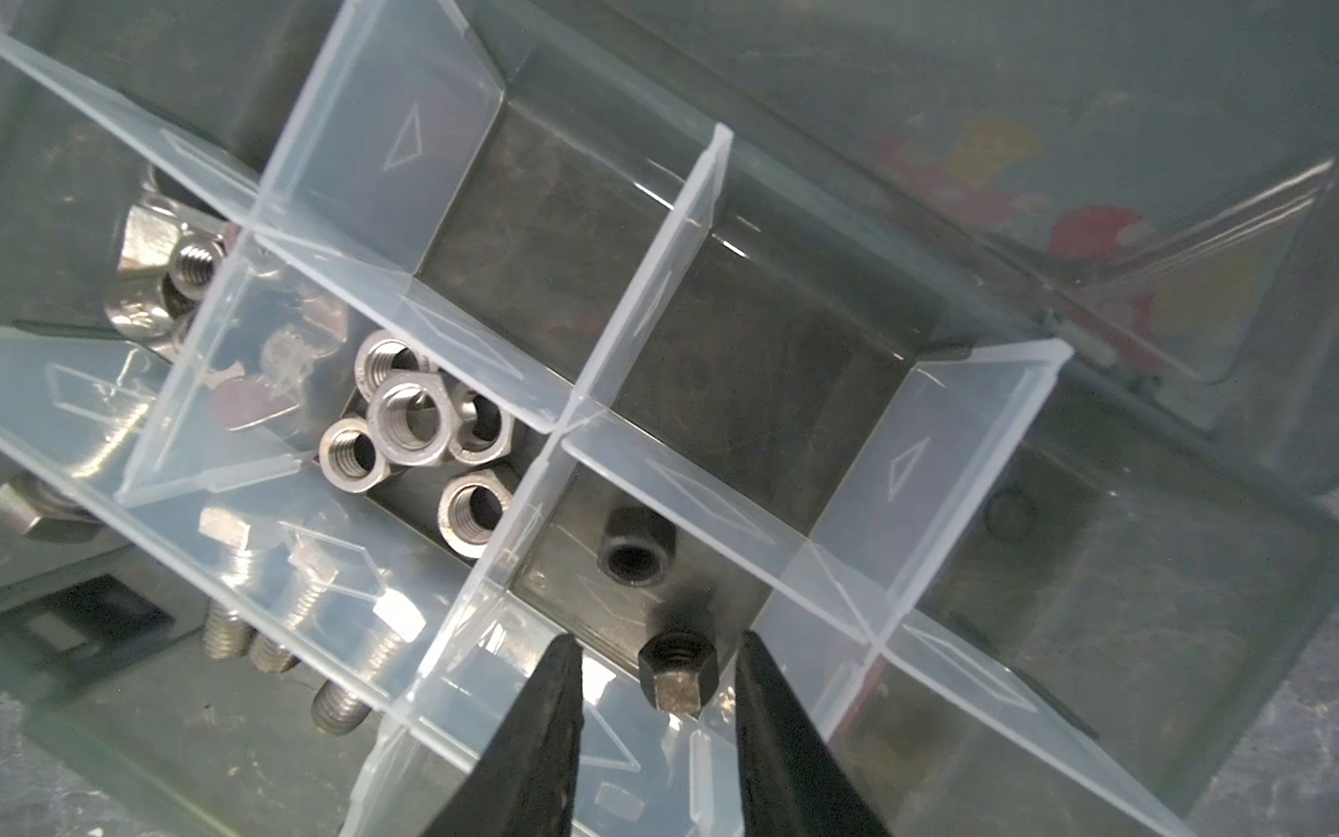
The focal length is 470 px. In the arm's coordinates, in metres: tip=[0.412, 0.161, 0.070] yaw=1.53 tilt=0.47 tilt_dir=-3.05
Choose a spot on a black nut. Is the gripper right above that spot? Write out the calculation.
Black nut: pixel (639, 533)
Spot straight below the gripper: (662, 587)
Offset right in the image ≈ -0.007 m
Offset up in the image ≈ 0.016 m
Image right, in the arm's axes = (cos(yaw), sin(yaw)) = (cos(1.53), sin(1.53)) = (0.041, 0.999)
Image up, in the arm's axes = (-sin(yaw), cos(yaw)) = (-0.999, 0.041)
Move = offset right × image right + offset up × image up = -0.007 × (0.041, 0.999) + 0.016 × (-0.999, 0.041) = (-0.016, -0.006) m
Goal = tip + move = (0.412, 0.161) + (-0.016, -0.006) = (0.396, 0.155) m
Length of the move = √((-0.016)² + (-0.006)²) = 0.017 m
Lined up (within 0.02 m)? 0.017 < 0.02, so yes
